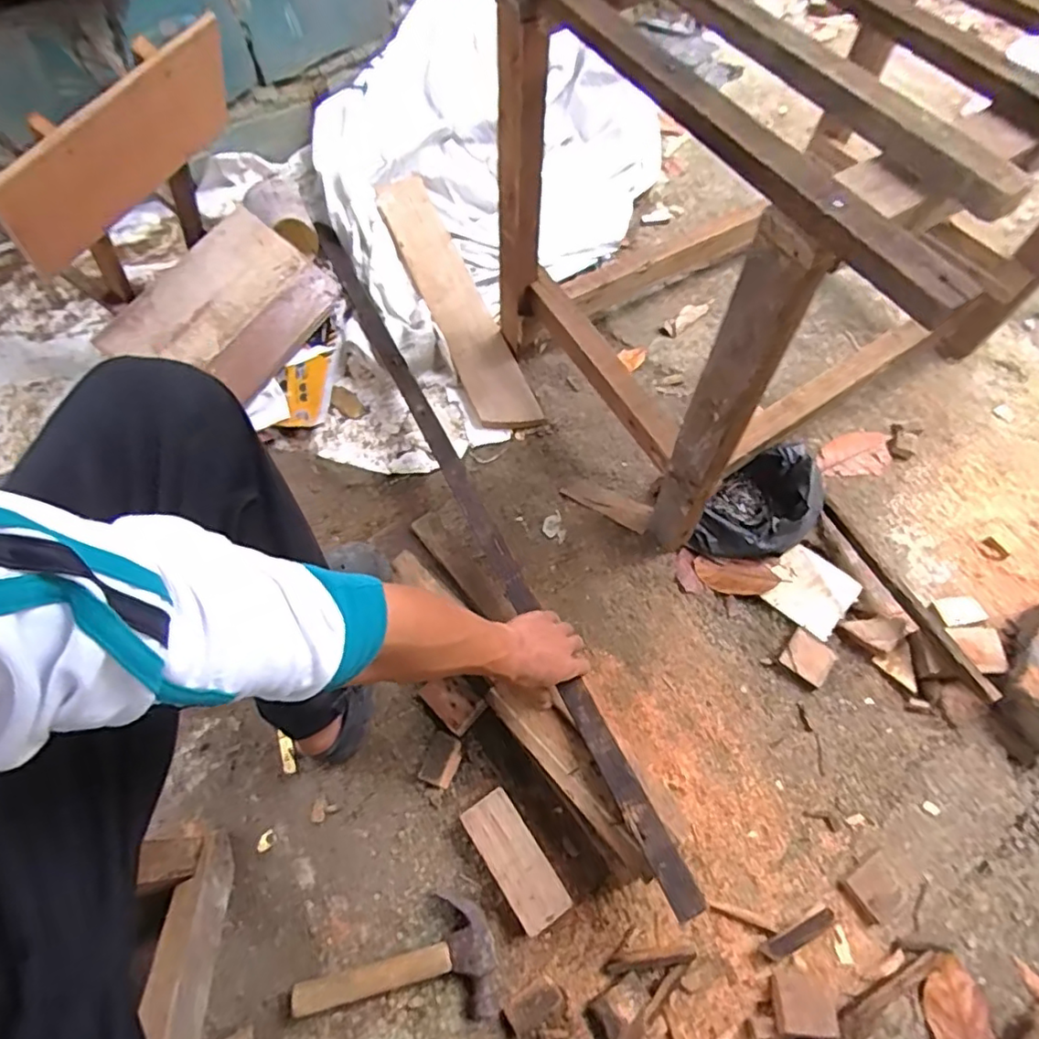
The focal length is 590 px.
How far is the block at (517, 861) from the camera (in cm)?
69.8
